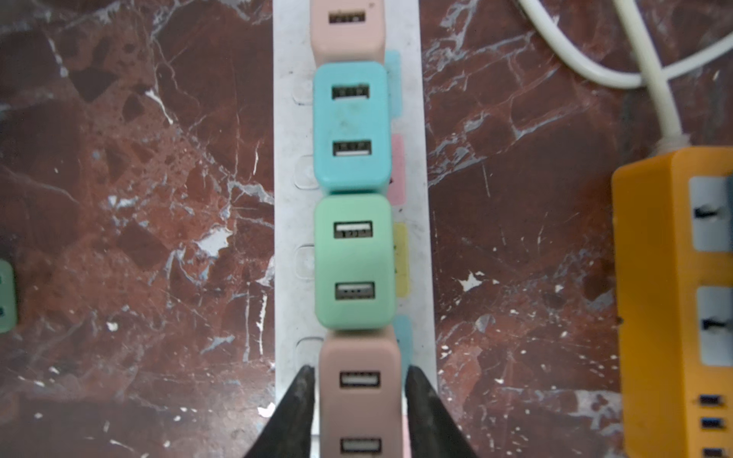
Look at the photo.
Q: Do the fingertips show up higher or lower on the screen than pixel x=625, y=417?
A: higher
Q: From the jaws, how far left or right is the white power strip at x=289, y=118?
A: left: 3.3 cm
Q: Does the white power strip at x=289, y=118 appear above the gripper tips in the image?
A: yes
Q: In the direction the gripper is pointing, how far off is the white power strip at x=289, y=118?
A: ~8.5 cm
